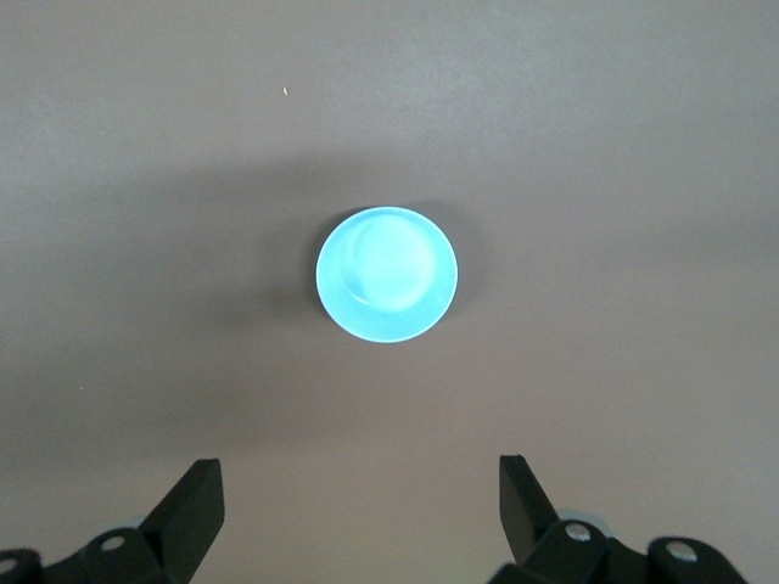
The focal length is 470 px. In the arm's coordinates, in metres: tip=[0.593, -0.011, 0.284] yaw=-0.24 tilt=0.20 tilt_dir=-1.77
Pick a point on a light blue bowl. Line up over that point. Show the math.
Light blue bowl: at (387, 264)
Spot straight below the gripper: (374, 264)
Gap right in the image ≈ 0.011 m
Gap up in the image ≈ 0.000 m
Image right, in the arm's axes = (cos(yaw), sin(yaw)) = (cos(-0.24), sin(-0.24)) = (0.971, -0.238)
Image up, in the arm's axes = (-sin(yaw), cos(yaw)) = (0.238, 0.971)
Move = gap right × image right + gap up × image up = 0.011 × (0.971, -0.238) + 0.000 × (0.238, 0.971) = (0.011, -0.003) m
New position = tip + move = (0.593, -0.011) + (0.011, -0.003) = (0.604, -0.014) m
Distance to move = √(0.011² + (-0.003)²) = 0.011 m
Lined up before the move (within 0.02 m)? 0.011 < 0.02, so yes
